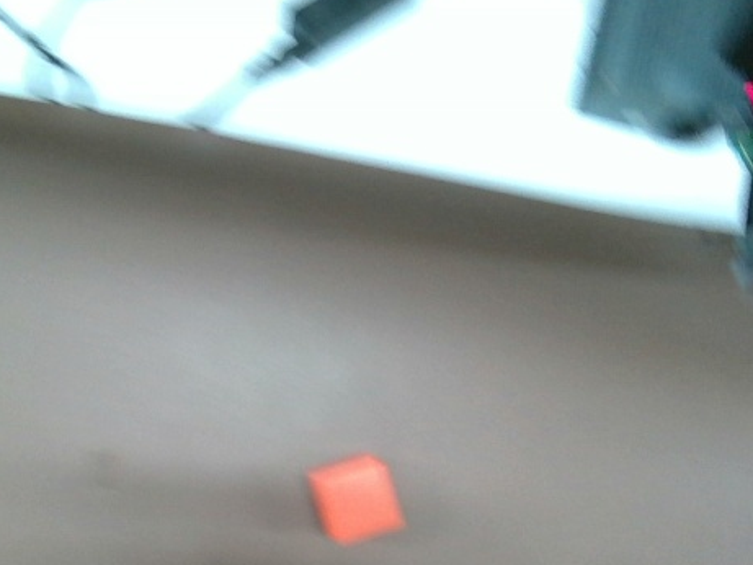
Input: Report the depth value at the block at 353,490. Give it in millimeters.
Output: 455 millimeters
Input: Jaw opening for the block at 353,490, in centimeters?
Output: 6 centimeters
